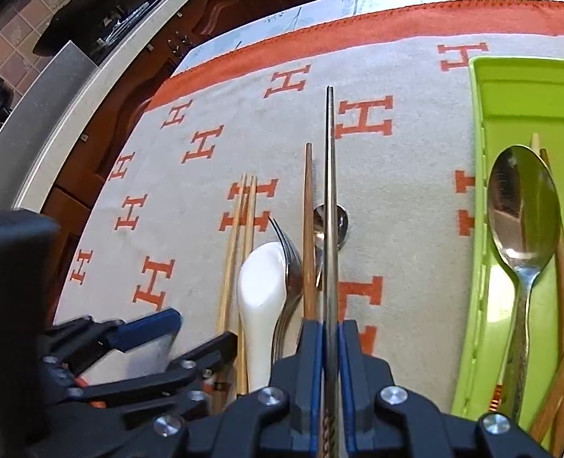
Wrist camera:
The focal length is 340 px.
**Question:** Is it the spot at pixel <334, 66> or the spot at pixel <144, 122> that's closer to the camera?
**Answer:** the spot at pixel <334, 66>

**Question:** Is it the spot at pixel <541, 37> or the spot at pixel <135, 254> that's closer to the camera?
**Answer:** the spot at pixel <541, 37>

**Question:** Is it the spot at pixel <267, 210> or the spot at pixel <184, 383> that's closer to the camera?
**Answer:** the spot at pixel <184, 383>

